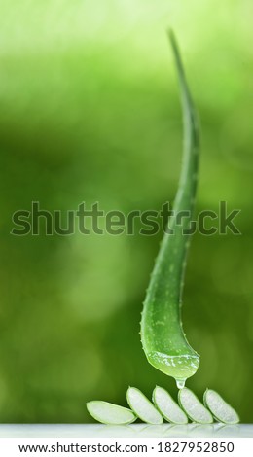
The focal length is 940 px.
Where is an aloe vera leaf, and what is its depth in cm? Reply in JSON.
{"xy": [172, 263], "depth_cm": 97.7}
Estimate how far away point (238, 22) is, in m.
0.98
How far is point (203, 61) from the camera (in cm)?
98.3
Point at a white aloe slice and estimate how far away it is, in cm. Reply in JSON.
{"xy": [110, 413], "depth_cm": 97.2}
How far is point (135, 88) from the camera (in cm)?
98.7
